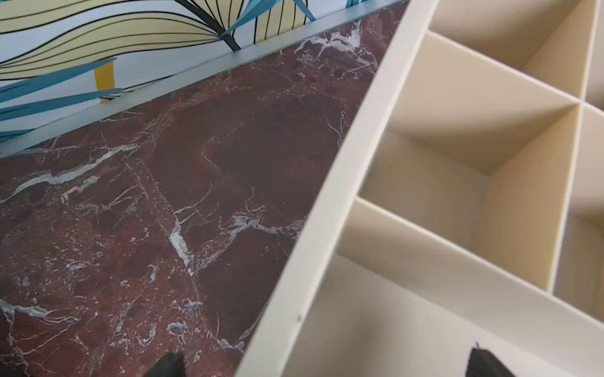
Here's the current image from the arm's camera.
Query: How much further from the camera does the surface at (64, 29) appear to be than the surface at (569, 72)? No need to be exact.
Result: 9 inches
Query: Is the separation between the surface at (143, 204) and the camera under 30 inches?
Result: yes
Query: Camera distance of the surface at (105, 75)? No need to be exact.
Result: 16 inches
Query: How much distance separates the camera from the surface at (250, 211)? No need to be exact.
Result: 15 inches
Query: How far back from the lens is the surface at (31, 186)? No need to be exact.
Result: 15 inches
Query: What depth does the camera see the surface at (230, 155) at? No need to be exact.
Result: 16 inches
